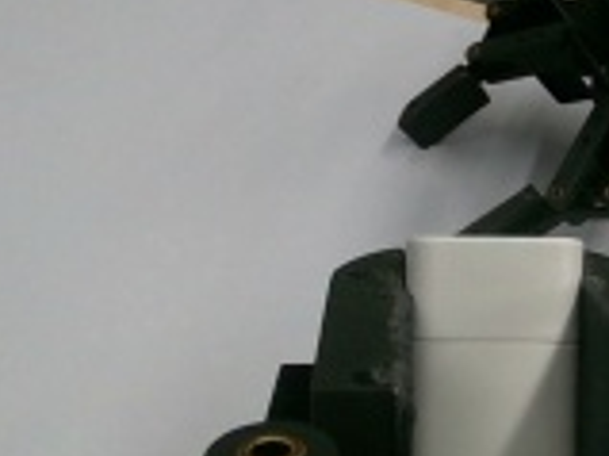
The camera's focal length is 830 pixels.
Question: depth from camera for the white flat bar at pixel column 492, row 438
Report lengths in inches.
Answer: 4 in.

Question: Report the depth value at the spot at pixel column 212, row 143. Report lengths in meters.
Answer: 0.39 m.

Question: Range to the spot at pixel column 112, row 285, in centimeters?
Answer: 33 cm.

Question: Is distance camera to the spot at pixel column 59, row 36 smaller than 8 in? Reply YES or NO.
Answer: NO.

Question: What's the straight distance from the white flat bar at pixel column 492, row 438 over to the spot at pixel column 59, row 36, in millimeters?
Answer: 398 mm.

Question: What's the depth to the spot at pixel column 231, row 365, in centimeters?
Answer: 31 cm.

